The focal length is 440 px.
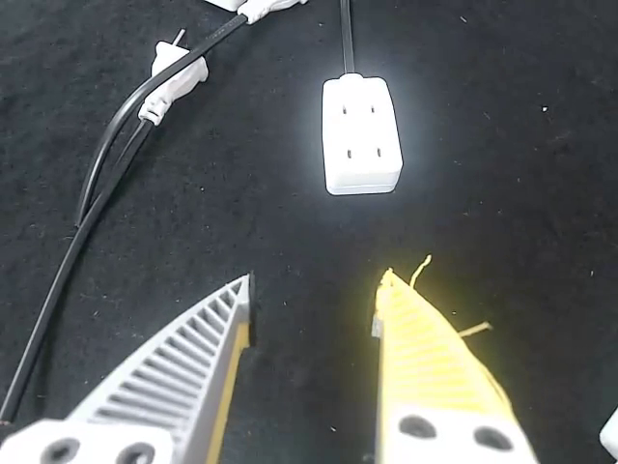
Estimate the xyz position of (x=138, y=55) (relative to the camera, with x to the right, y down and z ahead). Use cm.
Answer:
(-7.9, -8.5, 22.0)

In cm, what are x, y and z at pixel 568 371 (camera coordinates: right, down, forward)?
(10.2, 5.5, 16.6)

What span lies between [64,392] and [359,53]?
0.650 ft

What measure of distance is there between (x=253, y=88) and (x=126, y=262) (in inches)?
3.97

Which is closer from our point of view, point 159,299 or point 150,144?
point 159,299

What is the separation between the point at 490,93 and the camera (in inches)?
8.42

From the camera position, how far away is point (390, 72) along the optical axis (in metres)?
0.218

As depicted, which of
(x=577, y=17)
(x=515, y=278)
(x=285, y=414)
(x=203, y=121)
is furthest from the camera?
(x=577, y=17)

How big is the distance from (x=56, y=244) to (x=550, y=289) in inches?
7.95

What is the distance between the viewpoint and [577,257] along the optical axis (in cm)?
18.4

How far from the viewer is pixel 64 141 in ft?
0.655

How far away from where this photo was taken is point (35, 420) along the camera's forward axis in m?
0.155

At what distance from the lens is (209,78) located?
0.706 ft

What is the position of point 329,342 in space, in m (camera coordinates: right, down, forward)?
(0.012, 0.044, 0.165)

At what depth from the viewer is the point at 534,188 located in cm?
19.5

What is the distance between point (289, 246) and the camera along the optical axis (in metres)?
0.180

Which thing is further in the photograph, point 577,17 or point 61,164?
point 577,17

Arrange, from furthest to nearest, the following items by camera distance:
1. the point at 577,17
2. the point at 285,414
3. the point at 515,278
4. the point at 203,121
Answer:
the point at 577,17 → the point at 203,121 → the point at 515,278 → the point at 285,414

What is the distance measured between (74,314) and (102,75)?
0.381 feet

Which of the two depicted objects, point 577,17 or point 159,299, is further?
point 577,17

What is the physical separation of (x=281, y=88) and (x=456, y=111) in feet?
0.276

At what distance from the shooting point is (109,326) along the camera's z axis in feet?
0.551

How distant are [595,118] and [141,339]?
0.227 m
